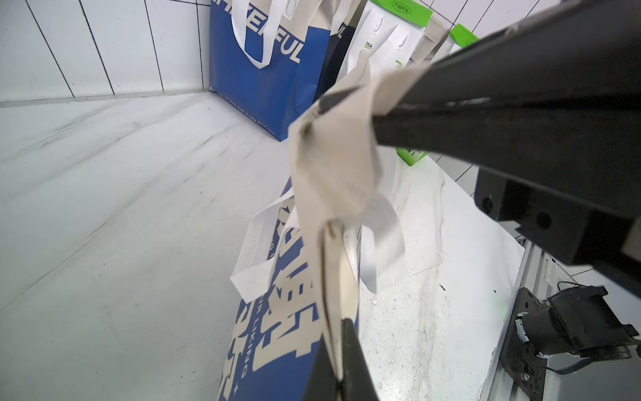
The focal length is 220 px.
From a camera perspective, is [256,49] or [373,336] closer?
[373,336]

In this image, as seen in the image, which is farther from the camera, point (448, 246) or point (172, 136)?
point (448, 246)

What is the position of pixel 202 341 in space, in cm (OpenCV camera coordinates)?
(-13.8, 14.0, 24.1)

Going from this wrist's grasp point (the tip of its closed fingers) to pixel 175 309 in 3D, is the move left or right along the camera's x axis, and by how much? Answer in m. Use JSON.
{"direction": "left", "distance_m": 0.172}

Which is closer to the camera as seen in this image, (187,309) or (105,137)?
(187,309)

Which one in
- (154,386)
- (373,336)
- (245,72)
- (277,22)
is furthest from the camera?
(245,72)

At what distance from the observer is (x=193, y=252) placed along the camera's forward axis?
286 millimetres

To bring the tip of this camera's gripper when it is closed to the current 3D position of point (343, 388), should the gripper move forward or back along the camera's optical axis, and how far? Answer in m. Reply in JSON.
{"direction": "back", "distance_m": 0.031}

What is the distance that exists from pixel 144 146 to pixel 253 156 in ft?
0.524

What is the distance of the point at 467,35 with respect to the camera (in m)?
0.444

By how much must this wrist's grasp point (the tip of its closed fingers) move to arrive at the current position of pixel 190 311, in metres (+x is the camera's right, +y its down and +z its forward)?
(-0.158, 0.064, 0.155)

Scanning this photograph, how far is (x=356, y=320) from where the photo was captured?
11.3 centimetres

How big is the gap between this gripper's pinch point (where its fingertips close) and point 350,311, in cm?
1.0

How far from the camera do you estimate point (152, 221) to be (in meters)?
0.288

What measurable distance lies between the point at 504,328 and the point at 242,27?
0.672 metres

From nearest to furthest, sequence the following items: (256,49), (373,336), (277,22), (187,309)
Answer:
(187,309) → (373,336) → (277,22) → (256,49)

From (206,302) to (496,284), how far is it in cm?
53.1

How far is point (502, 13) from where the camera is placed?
504 millimetres

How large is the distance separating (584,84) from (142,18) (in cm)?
55.8

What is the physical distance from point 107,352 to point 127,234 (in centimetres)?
11.8

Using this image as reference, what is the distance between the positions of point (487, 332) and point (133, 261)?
21.02 inches

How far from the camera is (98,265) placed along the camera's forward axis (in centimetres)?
24.3

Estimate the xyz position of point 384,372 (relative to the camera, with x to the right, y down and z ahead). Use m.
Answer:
(0.068, 0.208, 0.292)

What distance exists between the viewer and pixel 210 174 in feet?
1.174

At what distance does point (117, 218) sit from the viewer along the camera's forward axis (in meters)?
0.275

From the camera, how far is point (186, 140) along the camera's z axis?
0.377 meters

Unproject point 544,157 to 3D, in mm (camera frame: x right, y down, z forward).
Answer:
(46, -9, 48)
